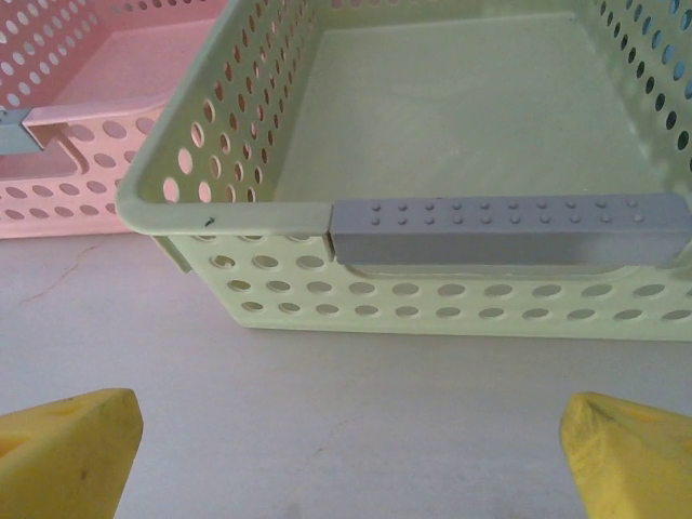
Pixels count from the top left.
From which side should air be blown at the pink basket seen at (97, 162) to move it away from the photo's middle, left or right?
right
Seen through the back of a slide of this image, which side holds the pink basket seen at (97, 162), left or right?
right
